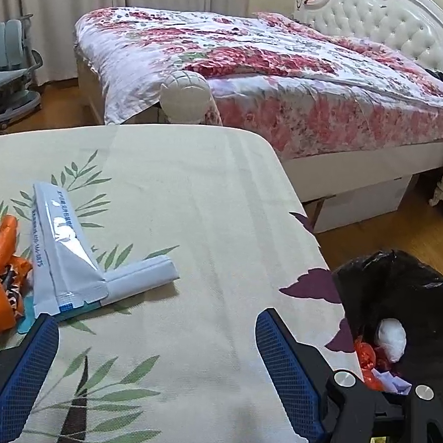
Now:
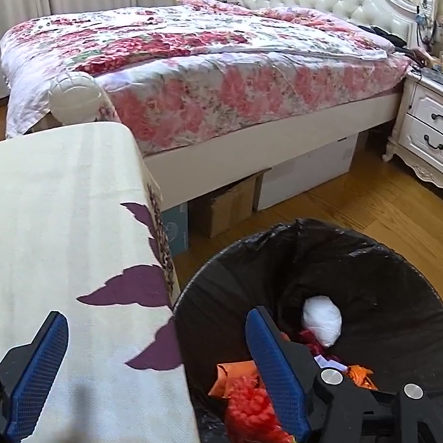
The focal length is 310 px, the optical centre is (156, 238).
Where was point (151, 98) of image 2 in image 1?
[250, 111]
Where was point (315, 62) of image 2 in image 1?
[389, 102]
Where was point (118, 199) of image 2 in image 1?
[285, 207]
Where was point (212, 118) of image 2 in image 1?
[297, 139]
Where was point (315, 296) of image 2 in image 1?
[389, 317]
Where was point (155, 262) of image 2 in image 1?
[327, 267]
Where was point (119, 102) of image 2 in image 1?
[222, 109]
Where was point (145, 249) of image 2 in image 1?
[319, 255]
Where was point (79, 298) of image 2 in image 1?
[281, 290]
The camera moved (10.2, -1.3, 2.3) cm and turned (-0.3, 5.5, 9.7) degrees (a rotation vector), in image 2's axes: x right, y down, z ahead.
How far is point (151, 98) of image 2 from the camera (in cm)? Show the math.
Match in image 1: (250, 111)
Lens distortion: too large to triangulate
Estimated depth ≈ 56.9 cm
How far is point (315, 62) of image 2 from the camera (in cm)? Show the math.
Match in image 1: (389, 102)
Lens distortion: too large to triangulate
Estimated depth ≈ 72.6 cm
